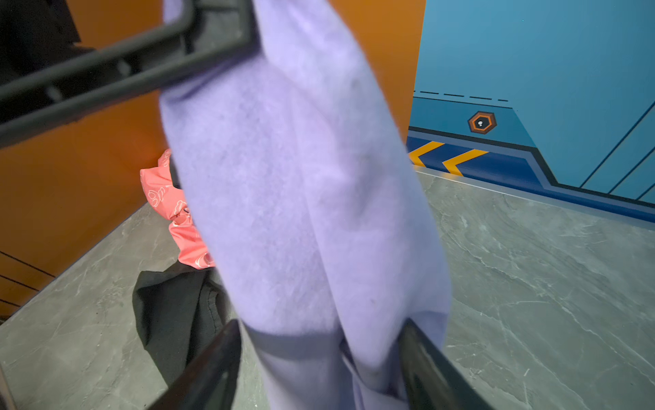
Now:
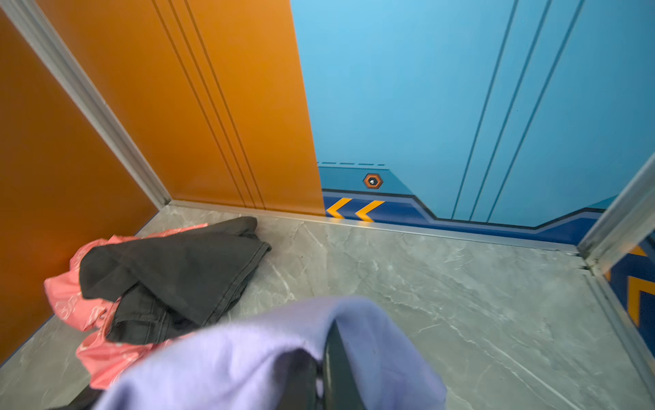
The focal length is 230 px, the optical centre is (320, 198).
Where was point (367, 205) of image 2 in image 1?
[462, 154]
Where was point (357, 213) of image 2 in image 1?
[445, 163]
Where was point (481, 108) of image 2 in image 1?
out of view
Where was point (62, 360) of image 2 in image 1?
[152, 240]
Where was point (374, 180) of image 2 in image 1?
[483, 122]
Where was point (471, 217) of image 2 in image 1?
[613, 190]
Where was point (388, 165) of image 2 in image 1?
[512, 103]
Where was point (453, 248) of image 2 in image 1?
[575, 222]
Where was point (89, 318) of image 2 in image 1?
[174, 209]
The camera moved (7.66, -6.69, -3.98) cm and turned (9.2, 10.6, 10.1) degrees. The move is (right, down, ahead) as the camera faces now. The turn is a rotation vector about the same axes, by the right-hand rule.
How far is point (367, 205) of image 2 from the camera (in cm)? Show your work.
Same point in image 1: (462, 154)
Lens distortion: small
Corrected for the turn = (462, 154) rotated by (-9.2, -10.6, -10.1) degrees = (401, 175)
Parallax in x = 401 - 367 = 34 px
Pixels from centre = 401 - 320 = 81 px
Depth = (focal length * move right - pixels from centre * move ahead) / parallax = (230 * 7.66 - 81 * (-3.98)) / 34 = (1761.8 - (-322.38)) / 34 = 2084.18 / 34 = 61.3 cm
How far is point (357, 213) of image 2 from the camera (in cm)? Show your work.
Same point in image 1: (445, 163)
Lens distortion: small
Corrected for the turn = (445, 163) rotated by (-9.2, -10.6, -10.1) degrees = (389, 185)
Parallax in x = 389 - 357 = 32 px
Pixels from centre = 389 - 320 = 69 px
Depth = (focal length * move right - pixels from centre * move ahead) / parallax = (230 * 7.66 - 69 * (-3.98)) / 32 = (1761.8 - (-274.62)) / 32 = 2036.42 / 32 = 63.6 cm
